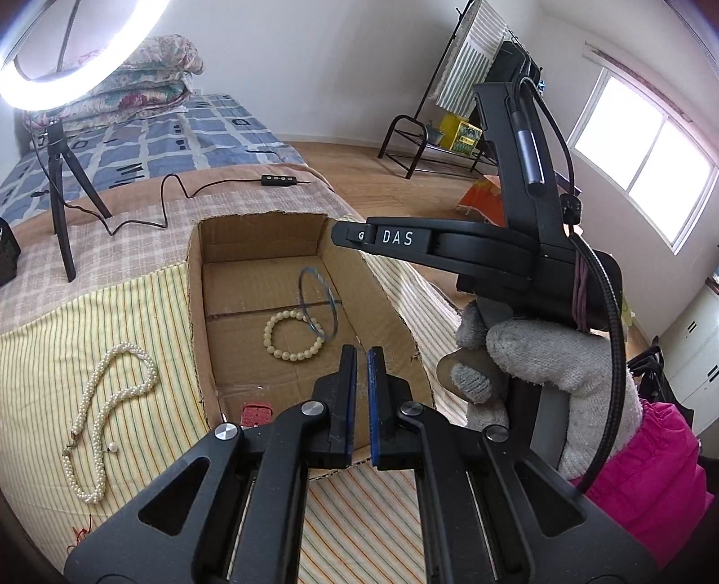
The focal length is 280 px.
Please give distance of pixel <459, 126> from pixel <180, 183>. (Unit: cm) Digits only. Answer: 197.0
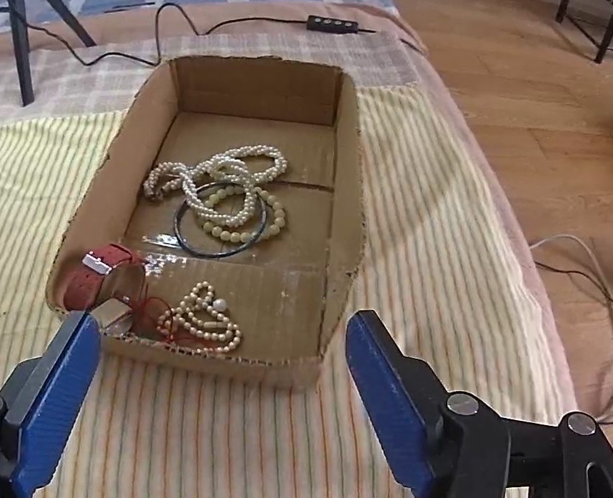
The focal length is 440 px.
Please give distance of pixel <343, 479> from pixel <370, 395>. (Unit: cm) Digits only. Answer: 16.9
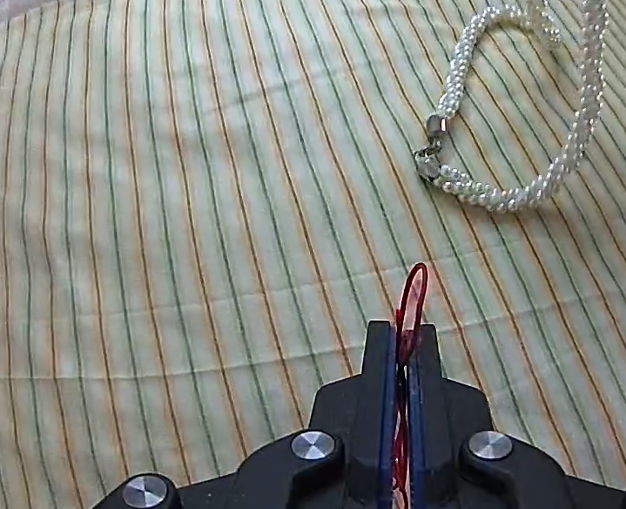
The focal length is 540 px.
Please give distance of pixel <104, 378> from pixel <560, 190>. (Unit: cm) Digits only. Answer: 17.5
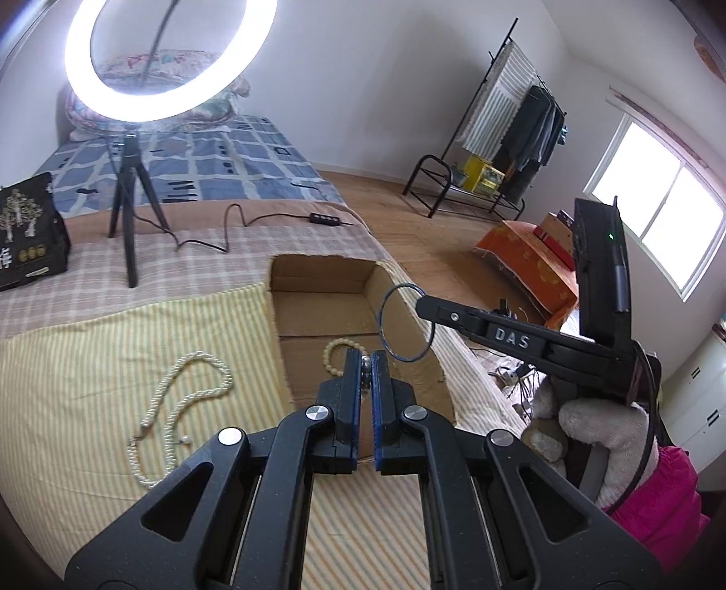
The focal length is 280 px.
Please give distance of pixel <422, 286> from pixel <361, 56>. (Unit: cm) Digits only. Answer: 140.9
